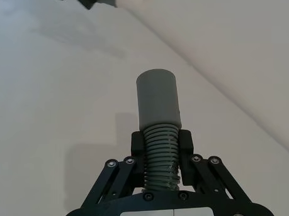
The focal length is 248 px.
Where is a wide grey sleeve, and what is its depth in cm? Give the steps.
Location: (158, 97)
Endpoints: (137, 100), (177, 98)
Apparent span = √((177 - 137)² + (100 - 98)²) = 40 px
True span ≈ 2.9 cm
Distance = focal length · true span / apparent span = 248 · 2.9 / 40 = 18.0 cm
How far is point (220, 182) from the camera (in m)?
0.142
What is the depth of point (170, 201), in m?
0.117
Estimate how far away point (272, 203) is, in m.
0.332
